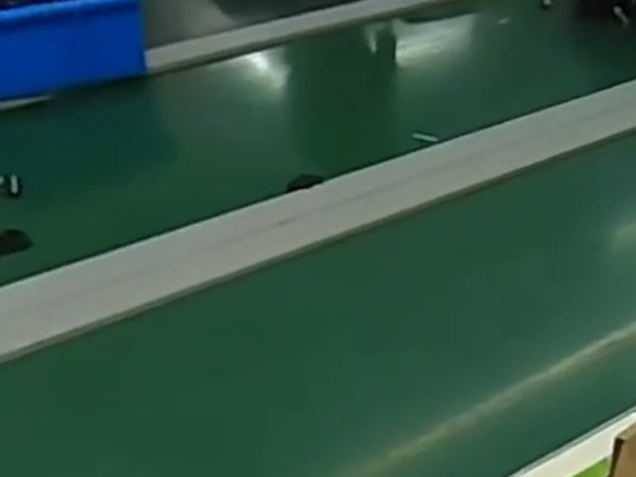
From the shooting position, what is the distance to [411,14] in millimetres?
1350

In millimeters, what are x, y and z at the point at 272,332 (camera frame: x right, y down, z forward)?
(-45, 97, 979)

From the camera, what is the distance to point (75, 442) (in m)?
0.977

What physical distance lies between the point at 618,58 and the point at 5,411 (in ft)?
3.047

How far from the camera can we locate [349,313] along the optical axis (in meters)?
0.962

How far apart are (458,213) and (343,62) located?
0.713 m

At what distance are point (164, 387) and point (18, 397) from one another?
133mm

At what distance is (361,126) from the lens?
5.199 feet

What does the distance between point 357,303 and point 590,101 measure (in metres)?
0.359

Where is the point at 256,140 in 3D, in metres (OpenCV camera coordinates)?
(-0.091, -0.153, 1.582)

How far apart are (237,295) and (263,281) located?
0.097ft

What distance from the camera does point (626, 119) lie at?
1.001 meters

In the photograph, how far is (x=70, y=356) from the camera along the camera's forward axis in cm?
96.3

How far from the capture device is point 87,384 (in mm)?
968

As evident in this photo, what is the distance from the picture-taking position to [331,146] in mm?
1609

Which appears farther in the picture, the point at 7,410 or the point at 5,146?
the point at 5,146

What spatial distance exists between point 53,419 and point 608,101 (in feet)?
2.215

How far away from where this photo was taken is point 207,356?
986 millimetres

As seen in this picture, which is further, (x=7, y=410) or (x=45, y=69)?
(x=45, y=69)

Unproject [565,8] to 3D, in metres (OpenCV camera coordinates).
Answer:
(0.334, -0.309, 1.284)
